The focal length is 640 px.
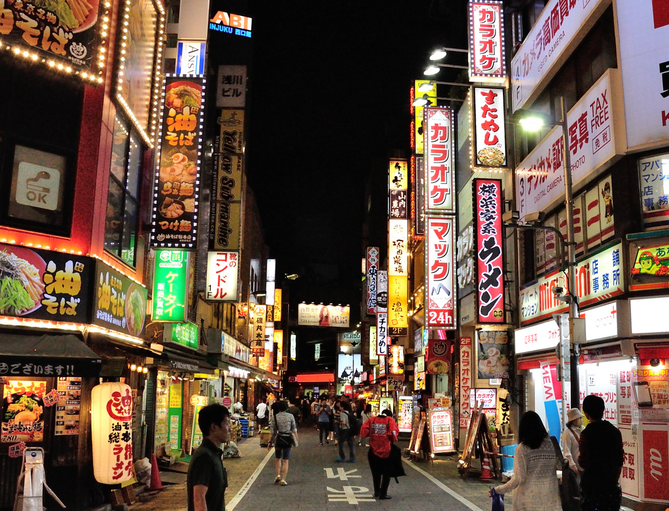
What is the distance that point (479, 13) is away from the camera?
21.5 metres

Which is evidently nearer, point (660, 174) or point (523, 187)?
point (660, 174)

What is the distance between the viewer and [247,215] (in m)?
41.3

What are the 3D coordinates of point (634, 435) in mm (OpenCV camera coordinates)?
(5874, 3513, 12555)

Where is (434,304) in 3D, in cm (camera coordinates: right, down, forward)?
(381, 189, 2455)

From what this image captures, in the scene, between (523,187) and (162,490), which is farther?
(523,187)

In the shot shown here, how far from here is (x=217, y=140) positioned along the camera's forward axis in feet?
78.3

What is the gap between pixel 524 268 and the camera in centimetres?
2086

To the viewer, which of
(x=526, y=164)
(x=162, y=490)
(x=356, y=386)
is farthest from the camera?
(x=356, y=386)

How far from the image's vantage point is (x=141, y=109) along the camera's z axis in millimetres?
14703

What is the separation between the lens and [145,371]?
53.0 ft

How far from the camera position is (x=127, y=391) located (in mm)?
11562

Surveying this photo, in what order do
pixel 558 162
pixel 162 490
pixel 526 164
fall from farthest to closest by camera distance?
pixel 526 164, pixel 558 162, pixel 162 490

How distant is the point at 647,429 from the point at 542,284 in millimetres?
6741

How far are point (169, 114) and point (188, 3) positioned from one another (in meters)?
4.92

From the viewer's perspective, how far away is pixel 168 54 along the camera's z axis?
61.5ft

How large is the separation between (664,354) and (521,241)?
9.06 m

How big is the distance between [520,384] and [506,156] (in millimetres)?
7418

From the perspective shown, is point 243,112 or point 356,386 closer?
point 243,112

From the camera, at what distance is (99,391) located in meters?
11.2

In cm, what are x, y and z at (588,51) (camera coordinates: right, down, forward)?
(640, -514, 1616)

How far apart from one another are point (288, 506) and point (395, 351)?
28.9 m

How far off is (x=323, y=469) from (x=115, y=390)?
941 cm
